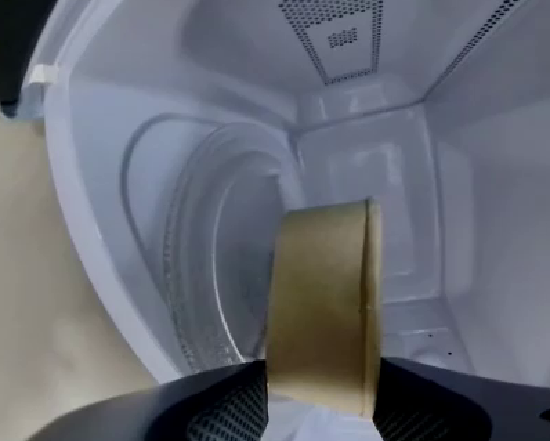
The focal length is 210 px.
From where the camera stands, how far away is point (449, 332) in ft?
0.567

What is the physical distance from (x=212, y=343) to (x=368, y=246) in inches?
3.39

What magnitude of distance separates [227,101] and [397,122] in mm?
210

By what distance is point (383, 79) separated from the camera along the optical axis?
18.7 centimetres

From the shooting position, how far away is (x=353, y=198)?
28.7cm

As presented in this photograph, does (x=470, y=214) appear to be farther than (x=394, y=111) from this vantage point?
No

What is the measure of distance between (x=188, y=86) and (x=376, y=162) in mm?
238

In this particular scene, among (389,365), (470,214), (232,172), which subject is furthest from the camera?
(470,214)

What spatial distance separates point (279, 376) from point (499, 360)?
207 mm

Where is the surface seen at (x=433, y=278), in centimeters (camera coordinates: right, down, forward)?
(23.2, 7.9, 24.3)

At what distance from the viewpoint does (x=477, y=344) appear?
13.0cm

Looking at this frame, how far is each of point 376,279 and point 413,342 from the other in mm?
212

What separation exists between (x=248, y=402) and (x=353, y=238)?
78 mm

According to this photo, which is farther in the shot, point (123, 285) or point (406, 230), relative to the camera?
point (406, 230)

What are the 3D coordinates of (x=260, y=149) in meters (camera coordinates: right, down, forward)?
(-0.013, -0.060, 0.178)

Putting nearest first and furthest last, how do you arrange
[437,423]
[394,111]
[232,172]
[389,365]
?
[437,423], [389,365], [232,172], [394,111]

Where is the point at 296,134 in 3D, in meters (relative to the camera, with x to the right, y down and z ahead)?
(0.026, -0.113, 0.272)

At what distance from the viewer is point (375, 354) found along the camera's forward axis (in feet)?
0.202

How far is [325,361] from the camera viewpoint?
68 millimetres

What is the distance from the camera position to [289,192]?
215 millimetres

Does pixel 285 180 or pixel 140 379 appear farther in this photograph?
pixel 285 180

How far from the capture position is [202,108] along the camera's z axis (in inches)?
4.79

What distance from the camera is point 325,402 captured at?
0.065m
